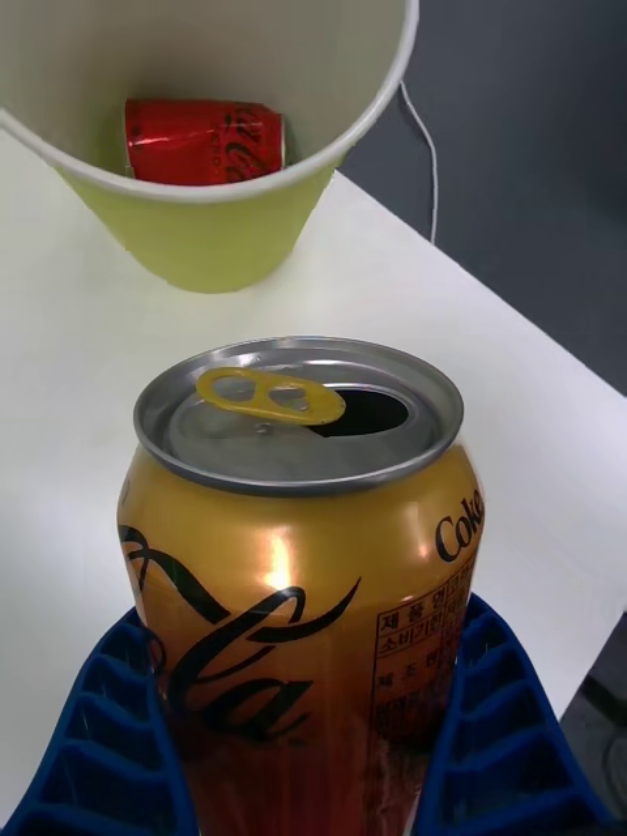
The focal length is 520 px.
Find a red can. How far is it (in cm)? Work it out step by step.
Location: (203, 141)
Endpoints: (126, 143), (284, 143)
Span in the image = 284 − 126 = 158 px
Actual span ≈ 11.3 cm
Depth = focal length × actual span / span in the image = 520 × 11.3 / 158 = 37.2 cm
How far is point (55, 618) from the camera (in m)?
0.391
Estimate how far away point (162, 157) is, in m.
0.368
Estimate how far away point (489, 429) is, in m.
0.451
